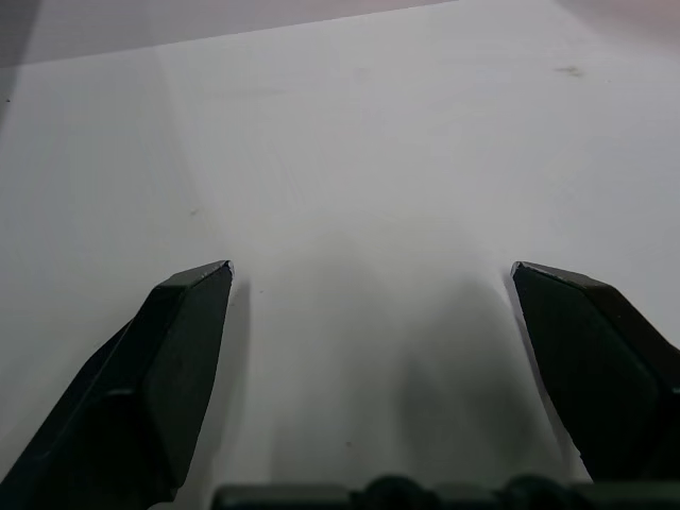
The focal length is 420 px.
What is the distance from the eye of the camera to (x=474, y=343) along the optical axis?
9.9cm

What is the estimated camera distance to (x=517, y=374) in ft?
0.308

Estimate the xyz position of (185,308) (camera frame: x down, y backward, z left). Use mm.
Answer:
(9, -72, 27)

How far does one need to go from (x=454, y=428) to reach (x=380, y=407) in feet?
0.052

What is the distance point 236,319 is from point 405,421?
47 millimetres

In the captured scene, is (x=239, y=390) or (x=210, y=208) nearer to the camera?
(x=239, y=390)

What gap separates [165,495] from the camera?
6.7 cm

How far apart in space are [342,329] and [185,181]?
7.5cm

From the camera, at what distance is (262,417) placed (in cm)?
9.0

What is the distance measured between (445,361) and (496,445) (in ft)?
0.066

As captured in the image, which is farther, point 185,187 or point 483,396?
point 185,187

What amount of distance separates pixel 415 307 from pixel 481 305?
17 mm

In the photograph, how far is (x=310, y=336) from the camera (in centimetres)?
10.2

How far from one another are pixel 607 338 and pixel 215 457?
0.076 meters

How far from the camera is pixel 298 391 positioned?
0.093 m

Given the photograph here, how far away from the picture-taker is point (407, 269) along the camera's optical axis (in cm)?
11.3

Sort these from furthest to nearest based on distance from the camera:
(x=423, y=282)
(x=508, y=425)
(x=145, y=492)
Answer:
(x=423, y=282) > (x=508, y=425) > (x=145, y=492)

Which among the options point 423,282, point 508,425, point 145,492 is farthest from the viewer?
point 423,282

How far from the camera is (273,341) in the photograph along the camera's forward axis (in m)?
0.101

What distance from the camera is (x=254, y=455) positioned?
8.5 cm

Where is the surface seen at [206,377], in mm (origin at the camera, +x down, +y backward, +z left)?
(24, -80, 26)

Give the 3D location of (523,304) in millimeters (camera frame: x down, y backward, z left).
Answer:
(10, -88, -38)
